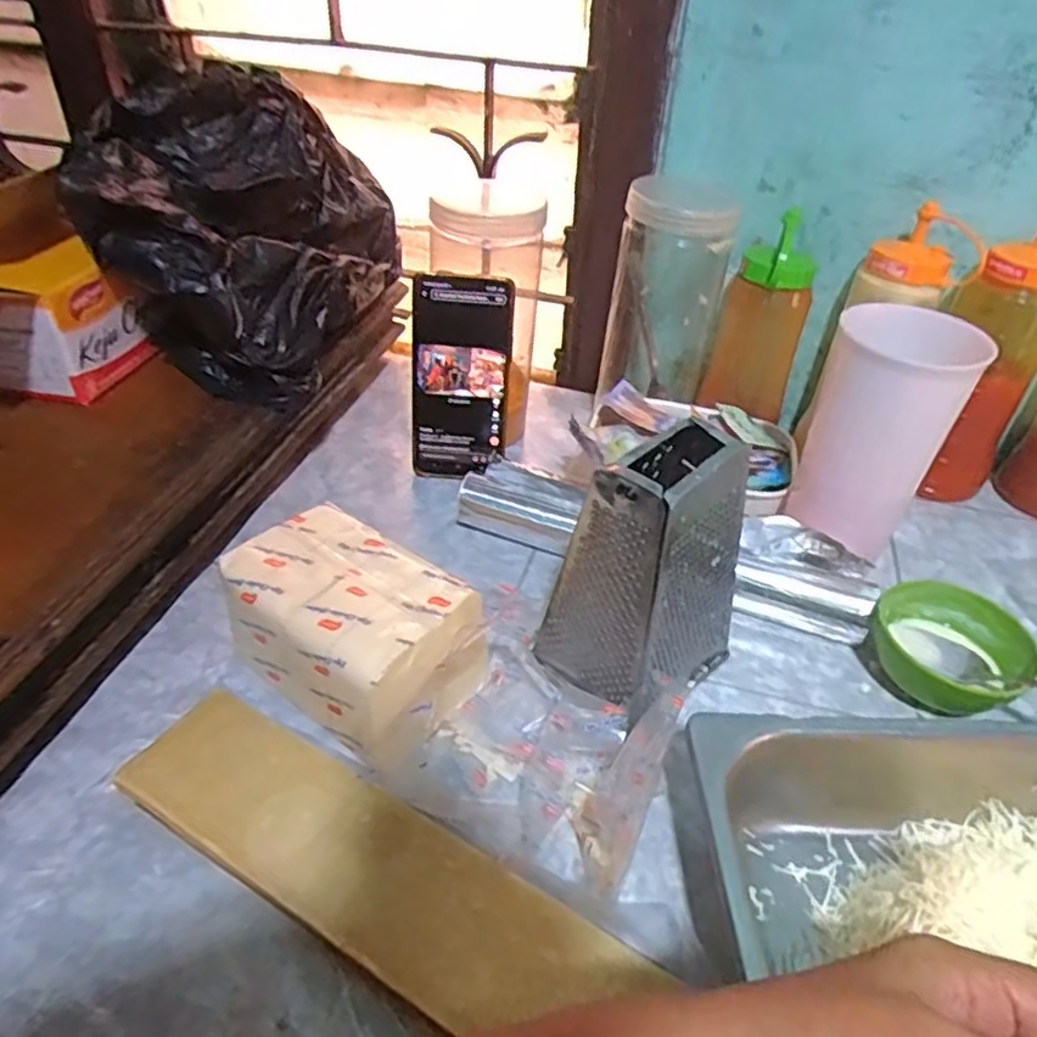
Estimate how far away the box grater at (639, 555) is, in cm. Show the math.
Opposite edges: (711, 425), (609, 704)
Physical size ≈ 17.3 cm
Size in the image = sqrt((711 - 609)^2 + (704 - 425)^2) = 297 px
Focal length ≈ 730 px
Depth = focal length * physical size / size in the image = 730 * 17.3 / 297 = 42.5 cm
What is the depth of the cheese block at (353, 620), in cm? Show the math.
Opposite edges: (248, 539), (455, 709)
Physical size ≈ 16.0 cm
Size in the image = sqrt((455 - 248)^2 + (709 - 539)^2) = 268 px
Depth = focal length * physical size / size in the image = 730 * 16.0 / 268 = 43.6 cm
